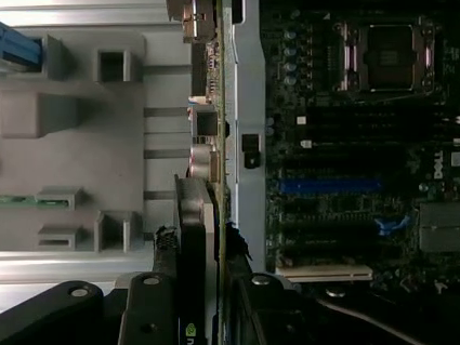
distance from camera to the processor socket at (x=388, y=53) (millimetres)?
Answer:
Around 386 millimetres.
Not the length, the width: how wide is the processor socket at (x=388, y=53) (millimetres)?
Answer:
84 millimetres, roughly.
